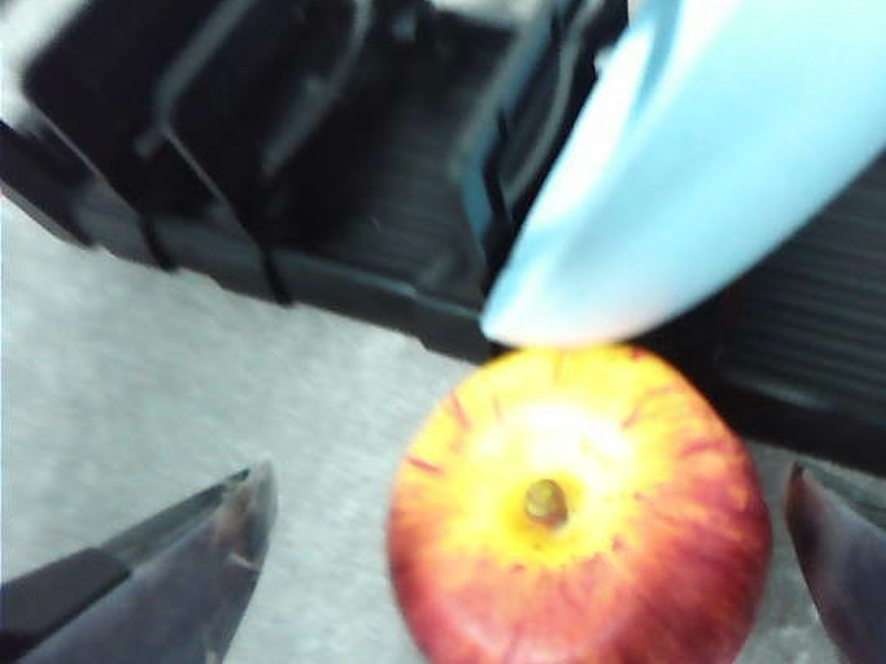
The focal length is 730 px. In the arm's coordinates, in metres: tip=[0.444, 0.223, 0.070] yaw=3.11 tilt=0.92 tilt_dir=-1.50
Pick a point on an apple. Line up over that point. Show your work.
Apple: at (579, 525)
Spot straight below the gripper: (535, 481)
Error right in the picture: about 0.008 m
Error up in the picture: about -0.012 m
Picture right, in the arm's axes = (cos(yaw), sin(yaw)) = (cos(3.11), sin(3.11)) = (-1.000, 0.032)
Picture up, in the arm's axes = (-sin(yaw), cos(yaw)) = (-0.032, -1.000)
Move = error right * picture right + error up * picture up = 0.008 * (-1.000, 0.032) + (-0.012) * (-0.032, -1.000) = (-0.008, 0.012) m
Goal = tip + move = (0.444, 0.223) + (-0.008, 0.012) = (0.436, 0.235) m
Distance to move = sqrt((-0.008)^2 + 0.012^2) = 0.014 m
Lined up already (within 0.02 m)? 0.014 < 0.02, so yes
